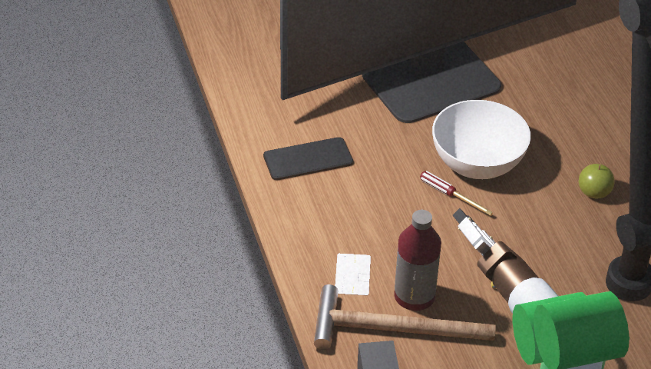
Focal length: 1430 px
From where the picture was taken, the monitor located at column 398, row 48 is about 2.5 m away.
The hammer located at column 388, row 322 sits 2.2 m from the camera.
The scene depth at point column 88, row 14 is 3.8 m.
Relative to the camera, point column 484, row 174 sits at a depth of 2.4 m.
Of the phone located at column 308, row 158 and point column 648, row 104, the one in front from the camera's view is point column 648, row 104.
Between point column 190, row 73 and point column 507, row 139, the one closer to the camera is point column 507, row 139.
In camera coordinates, the card located at column 352, row 274 has a depth of 2.3 m.
The camera sees point column 379, row 59 at a depth of 2.5 m.
